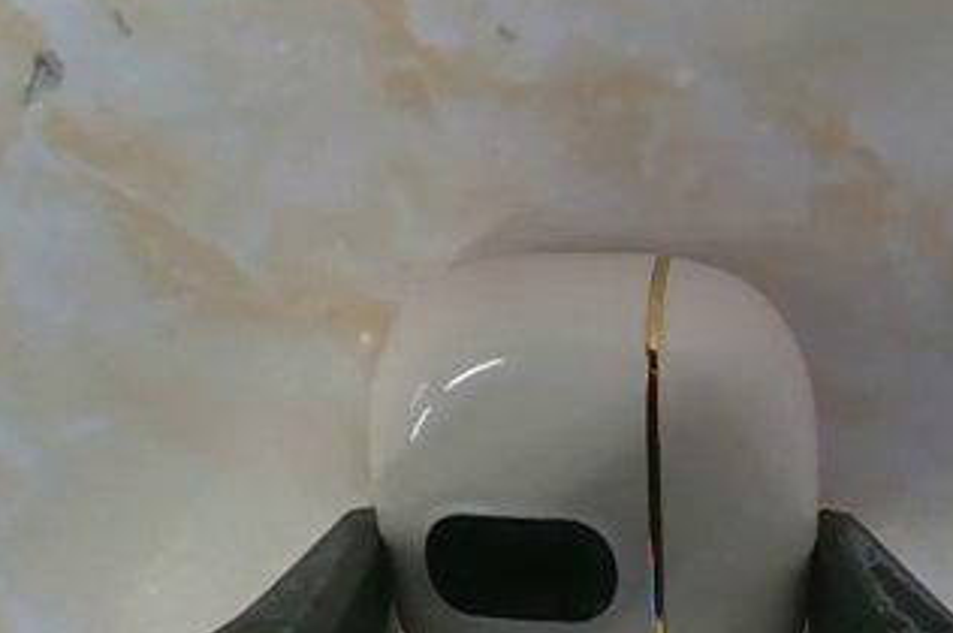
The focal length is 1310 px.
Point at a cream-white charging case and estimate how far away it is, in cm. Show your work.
Pixel: (595, 486)
Edge pixels: (375, 491), (815, 491)
Apparent size = 815 − 375 = 440 px
Real size ≈ 4.4 cm
Depth = focal length × real size ÷ apparent size = 1310 × 4.4 ÷ 440 = 13.1 cm
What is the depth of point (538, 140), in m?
0.133
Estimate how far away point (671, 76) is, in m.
0.130
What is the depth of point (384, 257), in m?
0.140
